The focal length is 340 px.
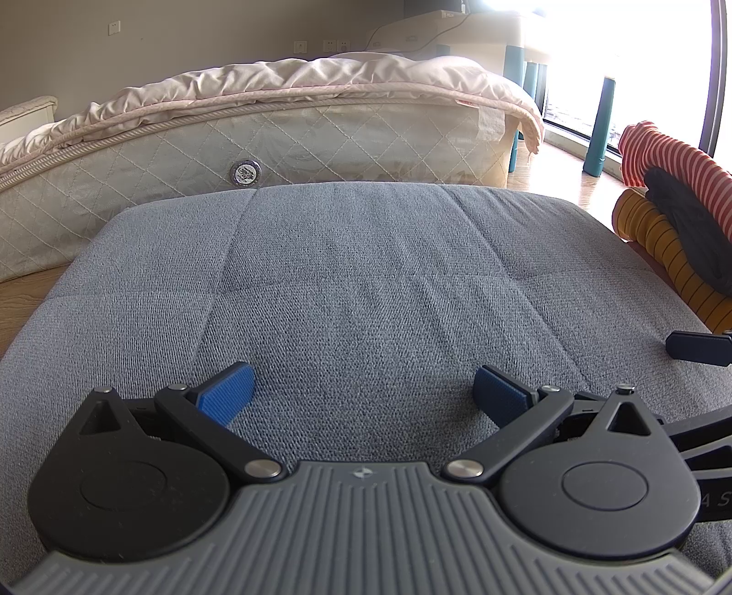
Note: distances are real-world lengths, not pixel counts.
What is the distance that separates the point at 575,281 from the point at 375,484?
8.83 inches

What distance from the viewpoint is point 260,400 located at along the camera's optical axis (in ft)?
0.45

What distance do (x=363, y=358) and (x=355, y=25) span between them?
233.9cm

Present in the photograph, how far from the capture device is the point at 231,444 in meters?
0.07

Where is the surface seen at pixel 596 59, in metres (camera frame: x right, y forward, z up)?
(0.605, 0.615, 0.614)

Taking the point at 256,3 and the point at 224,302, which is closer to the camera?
the point at 224,302

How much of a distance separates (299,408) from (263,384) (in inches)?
0.85

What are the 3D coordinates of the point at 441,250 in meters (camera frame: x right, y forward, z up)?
(0.050, 0.239, 0.027)

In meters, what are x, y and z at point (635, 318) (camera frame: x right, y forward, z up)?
(0.183, 0.186, -0.022)

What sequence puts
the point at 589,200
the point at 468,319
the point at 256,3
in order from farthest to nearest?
the point at 256,3 → the point at 589,200 → the point at 468,319

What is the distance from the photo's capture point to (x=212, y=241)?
24.1cm

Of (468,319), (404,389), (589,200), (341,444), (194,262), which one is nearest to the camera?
(341,444)

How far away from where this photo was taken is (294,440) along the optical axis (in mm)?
124

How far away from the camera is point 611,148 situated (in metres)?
0.99

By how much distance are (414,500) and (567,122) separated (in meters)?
1.70

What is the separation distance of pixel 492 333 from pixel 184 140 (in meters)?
0.44

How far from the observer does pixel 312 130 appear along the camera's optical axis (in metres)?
0.43

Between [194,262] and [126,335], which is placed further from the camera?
[194,262]

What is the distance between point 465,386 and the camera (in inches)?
5.81

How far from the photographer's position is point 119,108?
307mm

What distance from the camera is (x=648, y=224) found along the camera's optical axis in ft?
0.96

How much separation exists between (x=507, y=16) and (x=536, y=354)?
810 mm

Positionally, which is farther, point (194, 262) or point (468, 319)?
point (194, 262)
